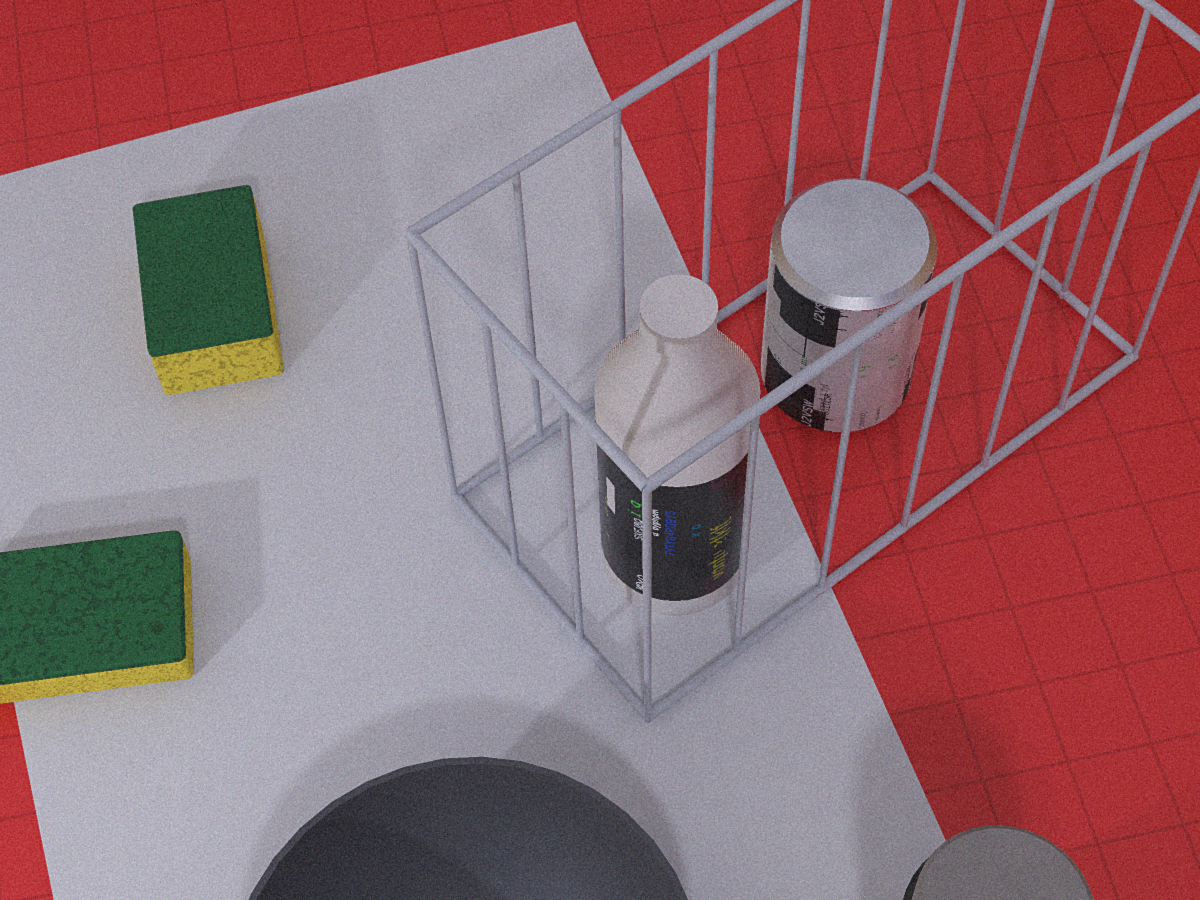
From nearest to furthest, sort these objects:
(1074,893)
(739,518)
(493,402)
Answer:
(1074,893) < (493,402) < (739,518)

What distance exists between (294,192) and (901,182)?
0.319m

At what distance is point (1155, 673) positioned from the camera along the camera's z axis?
35.18 inches

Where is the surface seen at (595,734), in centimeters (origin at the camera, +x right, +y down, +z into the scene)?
(-0.2, 12.6, 88.4)

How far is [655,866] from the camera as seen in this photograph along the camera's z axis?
78.4cm

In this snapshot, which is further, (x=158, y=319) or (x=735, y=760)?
(x=158, y=319)

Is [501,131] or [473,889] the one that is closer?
[473,889]

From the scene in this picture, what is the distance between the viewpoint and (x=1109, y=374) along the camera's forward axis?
0.970m

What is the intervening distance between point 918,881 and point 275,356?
43.0cm

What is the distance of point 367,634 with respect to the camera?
91.2 centimetres

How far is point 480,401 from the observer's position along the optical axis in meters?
0.977

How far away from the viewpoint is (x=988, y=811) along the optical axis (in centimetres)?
86.2

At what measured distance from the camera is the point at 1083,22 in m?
1.097

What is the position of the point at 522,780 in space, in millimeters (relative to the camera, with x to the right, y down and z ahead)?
(-31, 134, 807)

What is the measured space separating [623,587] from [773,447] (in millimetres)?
109

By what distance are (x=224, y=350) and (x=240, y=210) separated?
7.8 centimetres

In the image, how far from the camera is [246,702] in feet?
2.939
